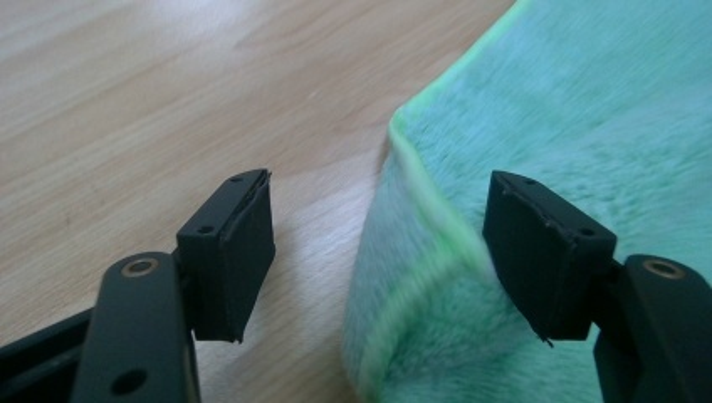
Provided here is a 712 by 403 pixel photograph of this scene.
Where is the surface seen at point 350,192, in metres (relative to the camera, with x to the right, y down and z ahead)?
(-0.001, -0.003, 0.123)

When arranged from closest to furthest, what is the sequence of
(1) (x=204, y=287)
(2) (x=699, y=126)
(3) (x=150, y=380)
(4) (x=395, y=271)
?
1. (3) (x=150, y=380)
2. (1) (x=204, y=287)
3. (4) (x=395, y=271)
4. (2) (x=699, y=126)

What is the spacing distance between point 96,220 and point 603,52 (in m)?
0.19

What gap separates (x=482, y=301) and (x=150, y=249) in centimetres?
9.9

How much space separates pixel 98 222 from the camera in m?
0.12

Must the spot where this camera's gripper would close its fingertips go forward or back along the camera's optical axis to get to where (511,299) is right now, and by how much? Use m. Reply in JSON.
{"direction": "back", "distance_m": 0.020}

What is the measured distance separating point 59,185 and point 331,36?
0.365ft

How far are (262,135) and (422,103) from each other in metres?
0.06

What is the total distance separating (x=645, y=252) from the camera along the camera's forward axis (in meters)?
0.10

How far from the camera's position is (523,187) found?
0.09 meters

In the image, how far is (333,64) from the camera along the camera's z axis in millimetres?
142

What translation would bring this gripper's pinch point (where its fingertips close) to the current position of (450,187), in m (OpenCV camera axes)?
(0.019, -0.011, 0.001)

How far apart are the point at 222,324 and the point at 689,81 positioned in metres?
0.18

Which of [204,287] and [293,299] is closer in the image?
[204,287]

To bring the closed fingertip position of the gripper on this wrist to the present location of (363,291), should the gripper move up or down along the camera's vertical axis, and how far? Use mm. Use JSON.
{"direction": "down", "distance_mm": 18}

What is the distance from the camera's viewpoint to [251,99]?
0.13 meters

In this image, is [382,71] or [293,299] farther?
[382,71]

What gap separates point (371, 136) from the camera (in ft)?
0.43

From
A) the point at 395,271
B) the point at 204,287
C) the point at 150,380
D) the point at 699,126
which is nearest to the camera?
the point at 150,380

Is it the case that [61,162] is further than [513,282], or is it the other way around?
[61,162]

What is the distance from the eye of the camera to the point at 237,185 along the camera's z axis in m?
0.09

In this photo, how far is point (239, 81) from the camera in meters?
0.14

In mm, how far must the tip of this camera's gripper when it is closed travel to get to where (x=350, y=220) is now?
14

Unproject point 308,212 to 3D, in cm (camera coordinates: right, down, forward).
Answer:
(-1.5, 0.4, 11.9)

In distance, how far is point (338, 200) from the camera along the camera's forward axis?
4.78 inches

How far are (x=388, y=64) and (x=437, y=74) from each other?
19mm

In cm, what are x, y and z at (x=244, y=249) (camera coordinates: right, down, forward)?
(-2.4, 1.1, 7.9)
